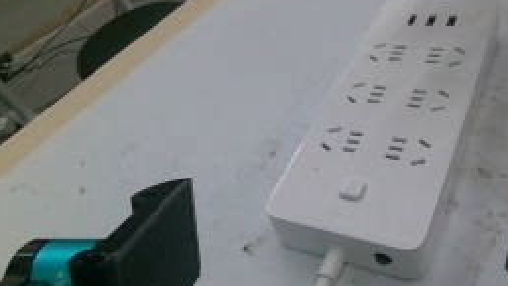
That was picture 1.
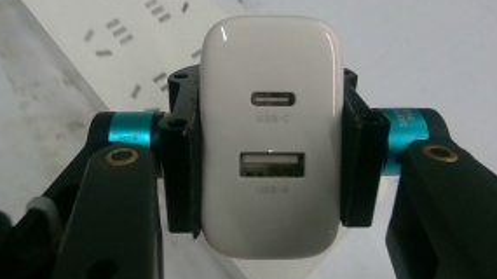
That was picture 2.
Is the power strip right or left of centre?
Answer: left
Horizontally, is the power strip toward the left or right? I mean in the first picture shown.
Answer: right
